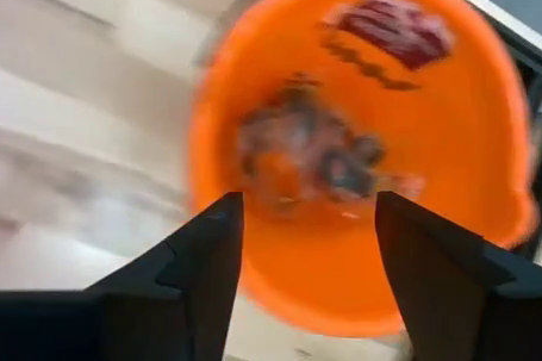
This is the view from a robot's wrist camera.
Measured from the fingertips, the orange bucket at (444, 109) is 155 mm away.
